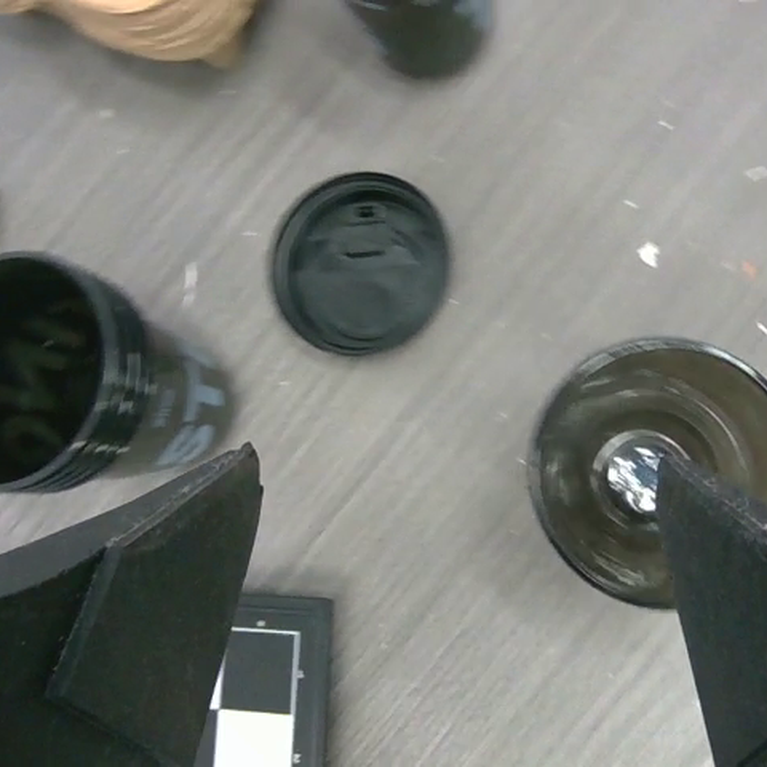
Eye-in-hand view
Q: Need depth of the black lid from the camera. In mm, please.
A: 347 millimetres
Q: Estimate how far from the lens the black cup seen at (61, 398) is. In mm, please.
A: 314 millimetres
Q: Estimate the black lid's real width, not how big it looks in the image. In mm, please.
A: 88 millimetres
